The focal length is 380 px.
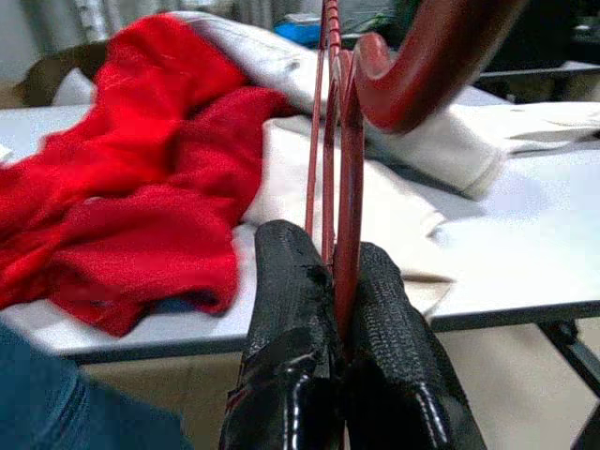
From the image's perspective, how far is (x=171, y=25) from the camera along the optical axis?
37.1 centimetres

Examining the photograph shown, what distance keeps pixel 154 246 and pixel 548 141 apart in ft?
1.55

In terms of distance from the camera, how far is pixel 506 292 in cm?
25.4

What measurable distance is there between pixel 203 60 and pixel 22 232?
0.22 meters

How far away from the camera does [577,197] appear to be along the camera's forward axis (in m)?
0.36

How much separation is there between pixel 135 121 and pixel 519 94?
2.992 feet

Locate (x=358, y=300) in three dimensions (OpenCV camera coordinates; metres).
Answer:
(0.011, 0.014, 0.068)

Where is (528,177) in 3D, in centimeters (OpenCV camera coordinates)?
(24.1, -4.7, 39.7)

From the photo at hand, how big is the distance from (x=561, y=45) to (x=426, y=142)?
0.75m

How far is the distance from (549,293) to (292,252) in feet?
0.81

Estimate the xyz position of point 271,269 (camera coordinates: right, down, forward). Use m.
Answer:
(-0.005, 0.009, 0.071)

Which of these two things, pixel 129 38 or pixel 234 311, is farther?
pixel 129 38

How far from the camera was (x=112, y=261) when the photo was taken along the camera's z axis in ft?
0.77

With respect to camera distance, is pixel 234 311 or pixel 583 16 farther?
pixel 583 16

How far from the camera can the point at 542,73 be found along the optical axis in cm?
86.2

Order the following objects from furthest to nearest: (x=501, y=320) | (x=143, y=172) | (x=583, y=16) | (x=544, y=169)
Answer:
(x=583, y=16)
(x=544, y=169)
(x=143, y=172)
(x=501, y=320)

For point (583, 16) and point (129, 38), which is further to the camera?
point (583, 16)

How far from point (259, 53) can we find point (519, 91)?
2.616ft

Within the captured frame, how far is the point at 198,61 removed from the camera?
37.3 cm

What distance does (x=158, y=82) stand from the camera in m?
0.36

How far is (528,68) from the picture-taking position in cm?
86.7

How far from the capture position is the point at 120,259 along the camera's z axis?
0.783ft

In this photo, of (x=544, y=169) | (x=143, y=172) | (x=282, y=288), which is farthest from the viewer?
(x=544, y=169)
